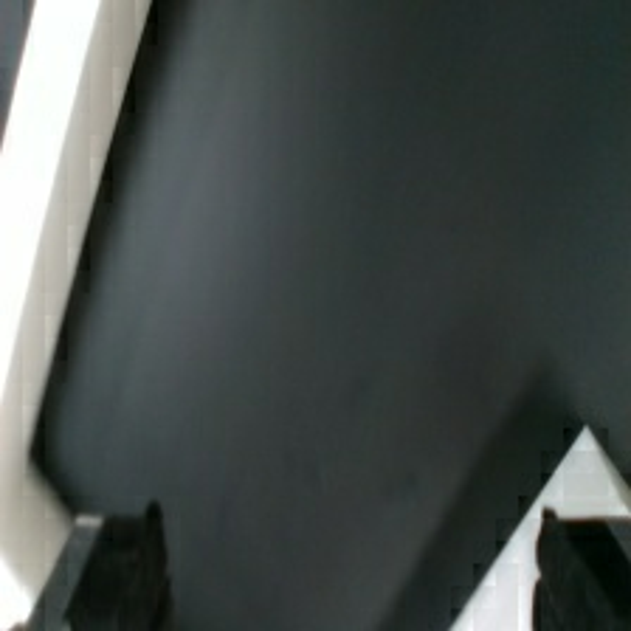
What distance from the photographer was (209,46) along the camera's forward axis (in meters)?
0.173

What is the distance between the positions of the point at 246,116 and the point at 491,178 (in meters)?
0.093

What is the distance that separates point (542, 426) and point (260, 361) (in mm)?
114

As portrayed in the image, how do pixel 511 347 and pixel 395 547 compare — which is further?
pixel 395 547

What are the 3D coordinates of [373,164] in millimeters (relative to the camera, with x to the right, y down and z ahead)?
(20, -31, 169)

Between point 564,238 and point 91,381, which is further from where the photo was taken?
point 91,381

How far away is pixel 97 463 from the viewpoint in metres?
0.215

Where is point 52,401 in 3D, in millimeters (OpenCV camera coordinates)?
(-128, 24, 213)

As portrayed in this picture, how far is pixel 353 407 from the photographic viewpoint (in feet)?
0.612

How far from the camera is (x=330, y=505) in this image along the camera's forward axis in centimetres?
19.6

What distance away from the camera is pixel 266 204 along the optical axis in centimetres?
17.9

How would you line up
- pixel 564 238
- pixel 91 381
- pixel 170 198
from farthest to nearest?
pixel 91 381
pixel 170 198
pixel 564 238

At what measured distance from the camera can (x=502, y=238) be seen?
0.165m

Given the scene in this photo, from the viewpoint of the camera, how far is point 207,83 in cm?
17.5

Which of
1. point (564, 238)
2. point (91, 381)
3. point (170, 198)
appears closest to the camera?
point (564, 238)

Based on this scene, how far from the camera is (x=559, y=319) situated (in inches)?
6.54

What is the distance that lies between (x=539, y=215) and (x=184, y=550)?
175 mm

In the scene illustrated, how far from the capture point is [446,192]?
16.6 centimetres

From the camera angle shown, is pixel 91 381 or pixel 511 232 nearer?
pixel 511 232

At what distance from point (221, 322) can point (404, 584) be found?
4.04 inches

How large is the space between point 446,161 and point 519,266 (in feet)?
0.115

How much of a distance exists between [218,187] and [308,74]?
45 mm

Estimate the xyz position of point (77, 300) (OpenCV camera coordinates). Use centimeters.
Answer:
(-11.0, -0.3, 20.2)
